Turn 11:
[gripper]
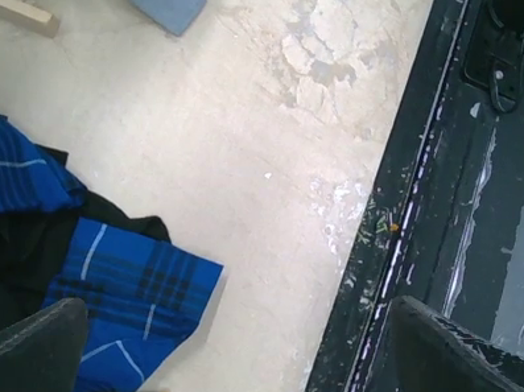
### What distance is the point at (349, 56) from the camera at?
about 0.53 m

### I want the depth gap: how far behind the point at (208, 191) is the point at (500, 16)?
about 0.08 m

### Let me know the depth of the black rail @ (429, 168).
about 0.51 m

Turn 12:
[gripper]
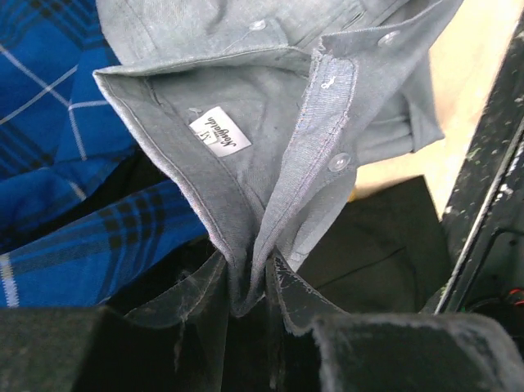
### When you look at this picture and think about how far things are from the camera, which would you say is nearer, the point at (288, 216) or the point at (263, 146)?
the point at (288, 216)

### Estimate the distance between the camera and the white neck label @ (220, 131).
about 0.18 m

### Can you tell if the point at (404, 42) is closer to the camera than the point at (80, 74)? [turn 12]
yep

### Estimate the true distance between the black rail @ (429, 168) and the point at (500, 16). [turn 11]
about 0.19 m

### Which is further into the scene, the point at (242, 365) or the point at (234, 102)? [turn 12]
the point at (242, 365)

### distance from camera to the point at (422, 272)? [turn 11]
about 0.48 m

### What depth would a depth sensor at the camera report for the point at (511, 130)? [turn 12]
about 0.29 m

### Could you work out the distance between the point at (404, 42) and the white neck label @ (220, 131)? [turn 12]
about 0.11 m

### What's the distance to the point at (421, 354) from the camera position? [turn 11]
about 0.12 m

